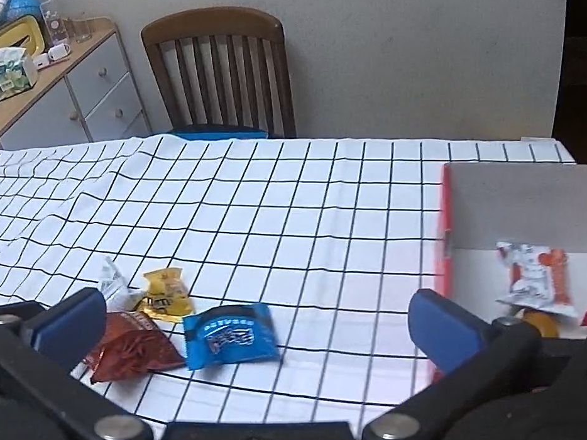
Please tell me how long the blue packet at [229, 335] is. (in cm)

about 8.1 cm

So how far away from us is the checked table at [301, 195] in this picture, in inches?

about 21.9 in

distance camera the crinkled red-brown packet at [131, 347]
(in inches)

about 14.6 in

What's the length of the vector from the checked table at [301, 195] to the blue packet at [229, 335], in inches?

about 8.8 in

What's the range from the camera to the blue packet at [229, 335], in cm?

about 37.7 cm

